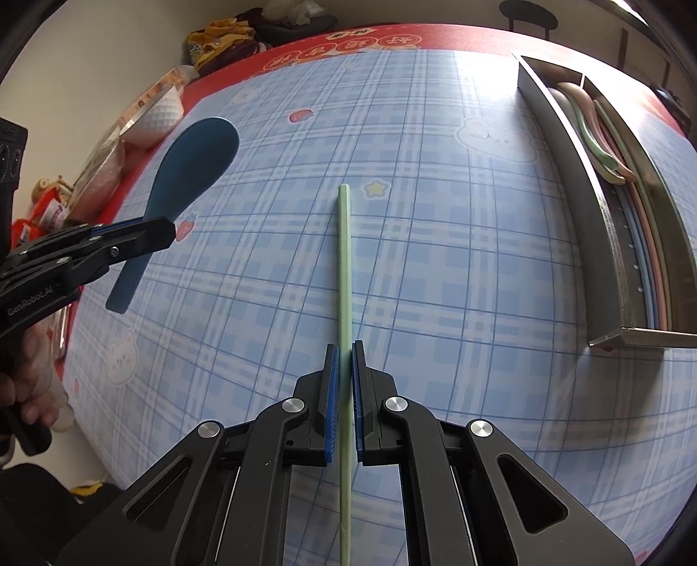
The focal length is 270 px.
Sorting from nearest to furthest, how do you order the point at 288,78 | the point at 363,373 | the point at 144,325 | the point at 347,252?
the point at 363,373 → the point at 347,252 → the point at 144,325 → the point at 288,78

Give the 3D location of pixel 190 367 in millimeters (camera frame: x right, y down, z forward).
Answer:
(-104, 53, 155)

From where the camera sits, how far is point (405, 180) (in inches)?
6.42

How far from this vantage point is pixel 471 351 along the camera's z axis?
0.116 meters

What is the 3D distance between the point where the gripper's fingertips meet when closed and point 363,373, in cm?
3.7

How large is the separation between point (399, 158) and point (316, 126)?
0.096 meters

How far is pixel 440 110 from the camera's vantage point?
0.604ft

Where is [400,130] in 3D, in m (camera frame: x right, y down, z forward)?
(0.045, -0.126, 0.184)

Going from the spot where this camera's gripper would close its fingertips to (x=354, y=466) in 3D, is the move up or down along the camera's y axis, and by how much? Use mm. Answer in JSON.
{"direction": "down", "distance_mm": 49}

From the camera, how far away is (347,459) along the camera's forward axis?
108mm

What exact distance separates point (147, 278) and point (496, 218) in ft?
0.939

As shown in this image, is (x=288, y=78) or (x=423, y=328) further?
(x=288, y=78)

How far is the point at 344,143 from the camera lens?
194mm

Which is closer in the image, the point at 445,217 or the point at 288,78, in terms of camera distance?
the point at 445,217

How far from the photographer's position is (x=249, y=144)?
0.772 ft

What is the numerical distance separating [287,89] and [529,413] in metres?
0.400

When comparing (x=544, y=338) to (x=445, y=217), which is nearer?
(x=544, y=338)

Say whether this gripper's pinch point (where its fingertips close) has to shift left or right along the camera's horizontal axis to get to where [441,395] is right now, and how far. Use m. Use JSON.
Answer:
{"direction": "right", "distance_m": 0.044}

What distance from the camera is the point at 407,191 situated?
159 millimetres

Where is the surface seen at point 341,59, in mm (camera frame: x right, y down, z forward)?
(-4, -330, 282)

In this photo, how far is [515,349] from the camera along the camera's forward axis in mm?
109

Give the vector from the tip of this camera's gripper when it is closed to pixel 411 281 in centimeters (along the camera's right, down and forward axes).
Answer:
(3.4, -4.0, 0.8)

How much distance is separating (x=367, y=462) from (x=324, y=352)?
74 millimetres

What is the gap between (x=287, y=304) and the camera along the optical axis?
0.499ft

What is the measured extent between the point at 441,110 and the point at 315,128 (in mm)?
114

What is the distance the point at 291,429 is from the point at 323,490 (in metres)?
0.070

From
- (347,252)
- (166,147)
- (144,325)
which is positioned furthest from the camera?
(166,147)
